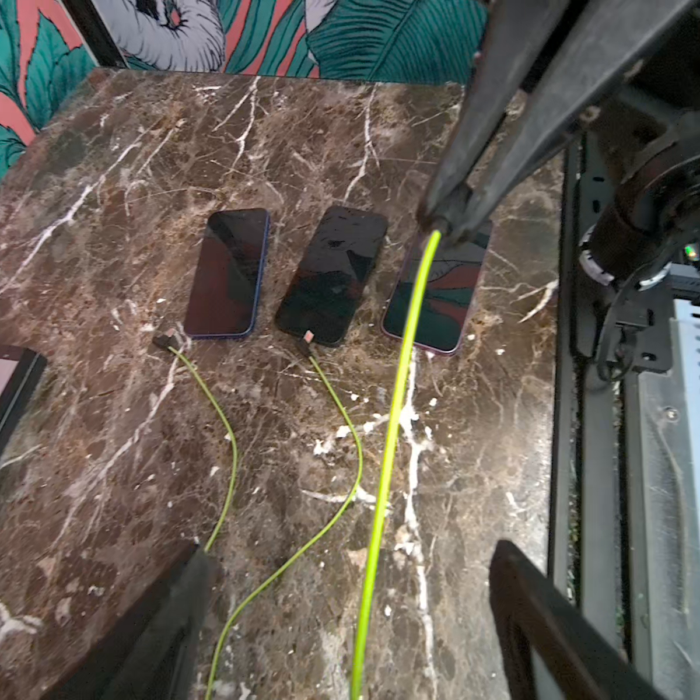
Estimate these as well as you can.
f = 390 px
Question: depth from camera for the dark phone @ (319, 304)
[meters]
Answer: 0.376

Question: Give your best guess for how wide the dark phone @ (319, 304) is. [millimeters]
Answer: 71

